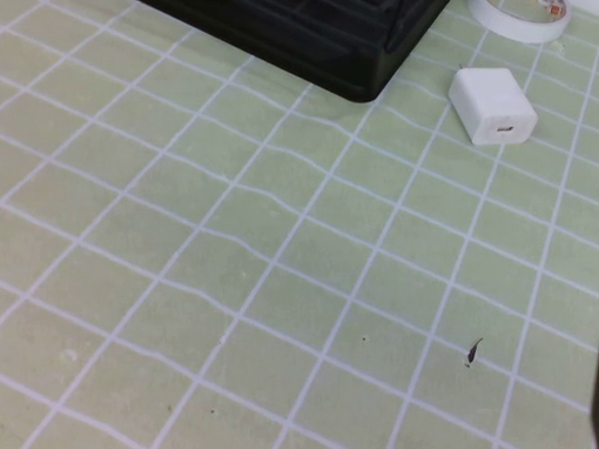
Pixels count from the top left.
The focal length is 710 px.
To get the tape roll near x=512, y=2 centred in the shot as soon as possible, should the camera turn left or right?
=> right
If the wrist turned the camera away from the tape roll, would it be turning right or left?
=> left
